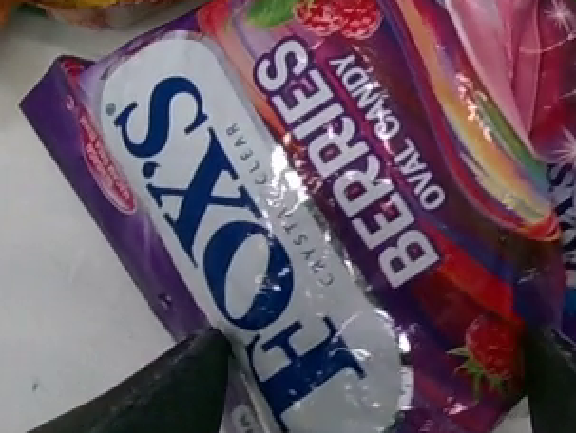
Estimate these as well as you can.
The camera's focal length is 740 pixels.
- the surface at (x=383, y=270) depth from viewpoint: 13.7 centimeters
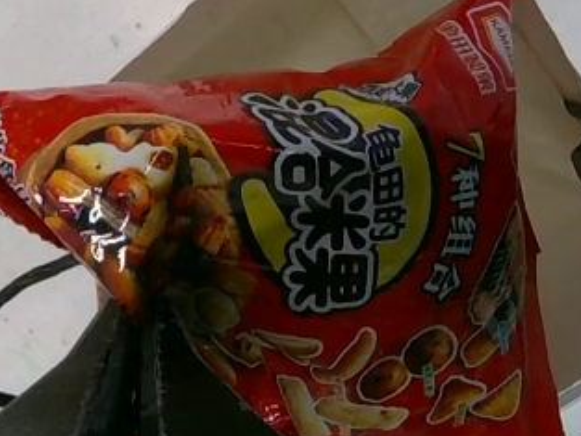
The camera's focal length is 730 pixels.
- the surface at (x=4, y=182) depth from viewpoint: 11.6 centimeters
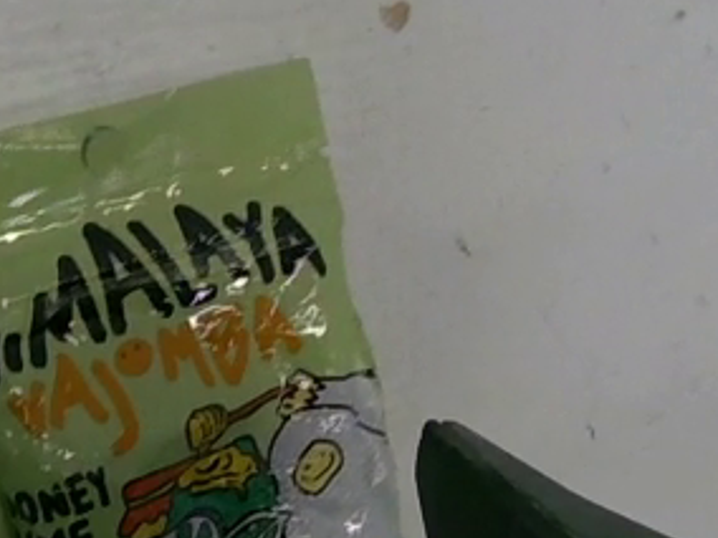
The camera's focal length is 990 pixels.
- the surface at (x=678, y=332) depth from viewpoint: 23.3 centimeters
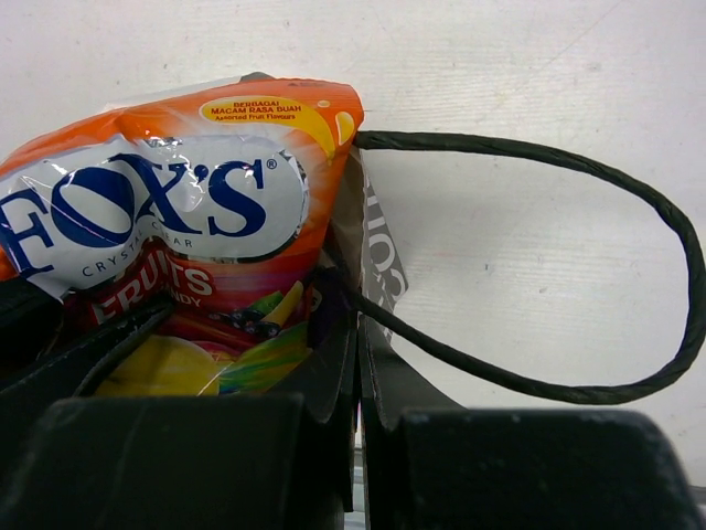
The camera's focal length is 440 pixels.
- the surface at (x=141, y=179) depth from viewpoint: 10.2 centimeters
